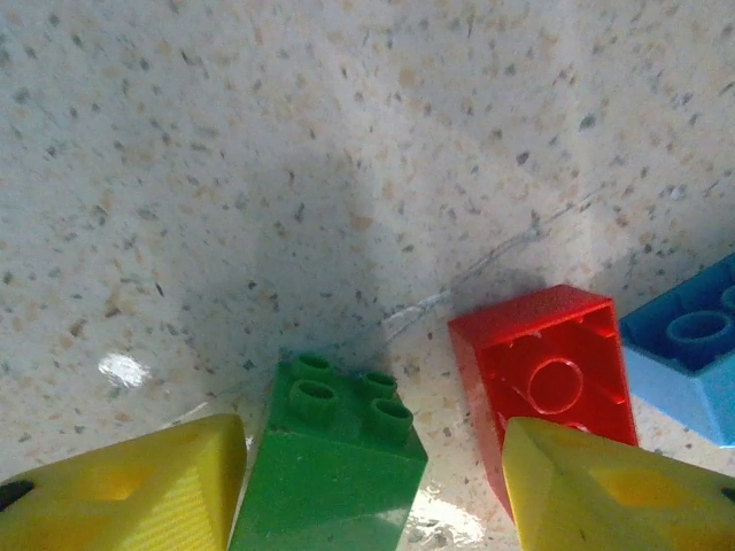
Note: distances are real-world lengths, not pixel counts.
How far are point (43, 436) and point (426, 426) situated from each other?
0.094 metres

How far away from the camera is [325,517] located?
0.085 meters

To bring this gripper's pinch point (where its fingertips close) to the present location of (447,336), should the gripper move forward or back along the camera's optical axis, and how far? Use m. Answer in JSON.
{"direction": "forward", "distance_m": 0.021}

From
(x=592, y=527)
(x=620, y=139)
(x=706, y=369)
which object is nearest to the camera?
(x=592, y=527)

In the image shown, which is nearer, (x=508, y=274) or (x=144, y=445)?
(x=144, y=445)

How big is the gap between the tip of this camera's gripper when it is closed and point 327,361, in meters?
0.025

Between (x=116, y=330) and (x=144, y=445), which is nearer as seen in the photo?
(x=144, y=445)

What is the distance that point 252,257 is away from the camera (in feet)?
0.346

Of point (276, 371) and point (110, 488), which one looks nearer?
point (110, 488)

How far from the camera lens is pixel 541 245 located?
4.48 inches

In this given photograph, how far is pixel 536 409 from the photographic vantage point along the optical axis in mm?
97

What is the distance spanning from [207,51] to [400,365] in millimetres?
86

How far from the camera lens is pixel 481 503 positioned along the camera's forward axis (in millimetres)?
124

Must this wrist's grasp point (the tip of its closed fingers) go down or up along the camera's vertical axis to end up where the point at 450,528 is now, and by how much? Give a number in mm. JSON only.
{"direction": "down", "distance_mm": 37}

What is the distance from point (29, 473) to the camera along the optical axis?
6.6cm

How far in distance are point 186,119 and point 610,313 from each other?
10.1cm

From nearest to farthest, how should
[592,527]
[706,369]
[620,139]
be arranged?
[592,527]
[706,369]
[620,139]

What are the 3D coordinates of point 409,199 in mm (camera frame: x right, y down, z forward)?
(10, -18, 108)

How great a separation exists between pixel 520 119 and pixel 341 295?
6.1cm

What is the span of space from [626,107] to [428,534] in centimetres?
12.4

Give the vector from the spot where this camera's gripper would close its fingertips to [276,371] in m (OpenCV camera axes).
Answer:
(-0.023, -0.011, 0.012)

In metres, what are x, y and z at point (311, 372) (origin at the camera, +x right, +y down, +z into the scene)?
(-0.013, 0.022, 0.101)

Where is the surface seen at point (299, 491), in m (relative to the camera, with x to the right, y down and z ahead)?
(-0.013, 0.040, 0.082)

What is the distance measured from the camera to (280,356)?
110 mm

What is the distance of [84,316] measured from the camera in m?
0.103

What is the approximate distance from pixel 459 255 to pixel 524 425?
44 millimetres

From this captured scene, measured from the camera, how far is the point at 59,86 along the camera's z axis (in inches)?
3.72
